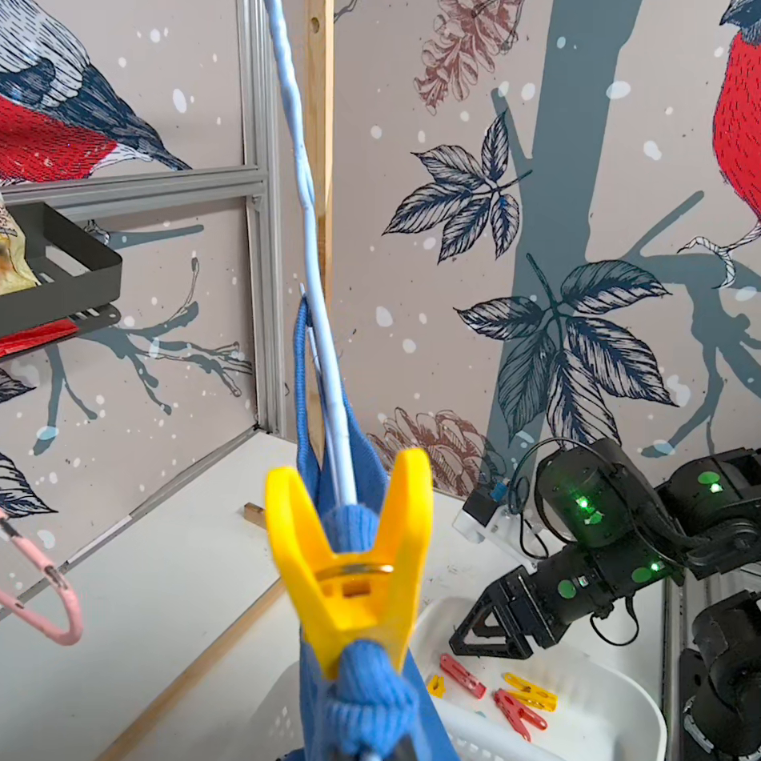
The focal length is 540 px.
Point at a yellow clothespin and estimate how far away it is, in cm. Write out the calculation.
Pixel: (354, 595)
Edges: (281, 577), (425, 556)
Size in the image = sqrt((425 - 281)^2 + (577 - 556)^2) = 146 px
Real size ≈ 2.3 cm
Distance from the camera = focal length * real size / size in the image = 540 * 2.3 / 146 = 8.5 cm
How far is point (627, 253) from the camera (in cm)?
69.2
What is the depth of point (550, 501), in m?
0.438
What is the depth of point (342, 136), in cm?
79.2
